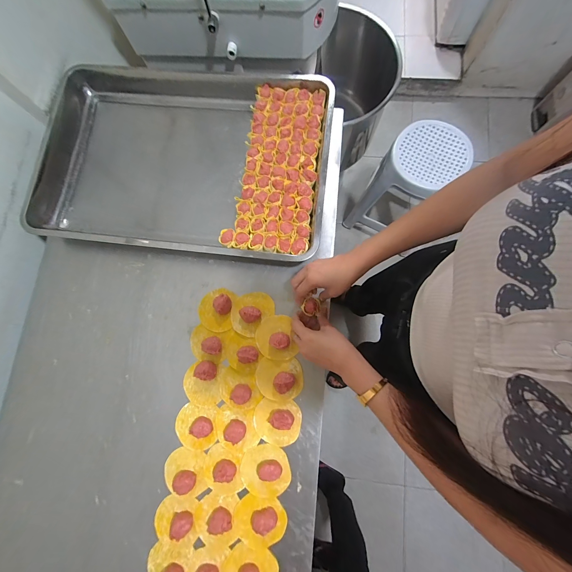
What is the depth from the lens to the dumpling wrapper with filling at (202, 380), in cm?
47.0
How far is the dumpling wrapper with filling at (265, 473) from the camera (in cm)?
43.9
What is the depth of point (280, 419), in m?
0.441
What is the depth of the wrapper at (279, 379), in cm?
46.2
